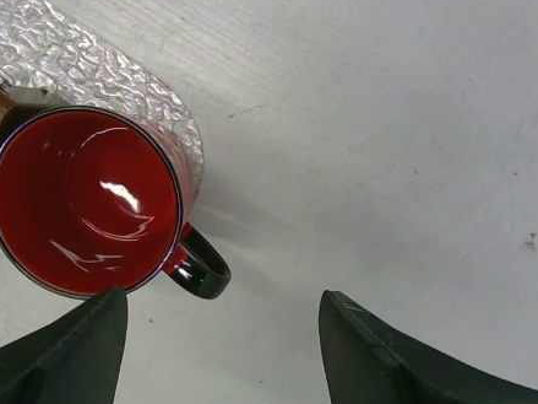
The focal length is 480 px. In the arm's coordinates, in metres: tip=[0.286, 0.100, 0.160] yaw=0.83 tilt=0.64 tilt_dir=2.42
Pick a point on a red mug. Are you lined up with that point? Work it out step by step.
Red mug: pixel (92, 187)
Where the gripper would land if lowered vertically: (227, 213)
Gap right in the image ~ -0.082 m
Gap up in the image ~ 0.017 m
Image right, in the arm's axes = (cos(yaw), sin(yaw)) = (cos(0.83), sin(0.83)) = (0.675, 0.738)
Image up, in the arm's axes = (-sin(yaw), cos(yaw)) = (-0.738, 0.675)
Move = gap right * image right + gap up * image up = -0.082 * (0.675, 0.738) + 0.017 * (-0.738, 0.675) = (-0.068, -0.049) m
Target = tip + move = (0.286, 0.100) + (-0.068, -0.049) = (0.218, 0.051) m
Distance to move = sqrt((-0.068)**2 + (-0.049)**2) = 0.084 m
Lined up (within 0.02 m)? 0.084 >= 0.02, so no
